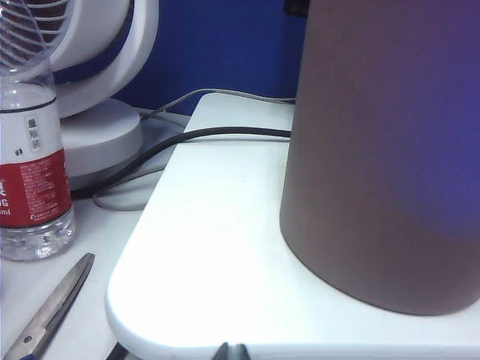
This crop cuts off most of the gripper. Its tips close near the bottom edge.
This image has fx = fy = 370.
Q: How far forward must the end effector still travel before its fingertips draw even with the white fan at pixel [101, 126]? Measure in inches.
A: Approximately 12.8 in.
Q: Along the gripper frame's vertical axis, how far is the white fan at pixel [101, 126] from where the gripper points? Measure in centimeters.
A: You'd move 5.0 cm down.
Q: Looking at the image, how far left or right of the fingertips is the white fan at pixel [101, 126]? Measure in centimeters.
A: Probably 17.6 cm left.
